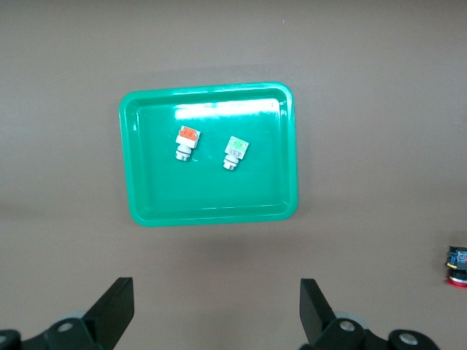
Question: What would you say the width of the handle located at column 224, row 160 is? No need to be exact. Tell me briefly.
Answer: I can't answer that: there isn't a handle in the photo.

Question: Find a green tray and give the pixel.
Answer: column 147, row 207

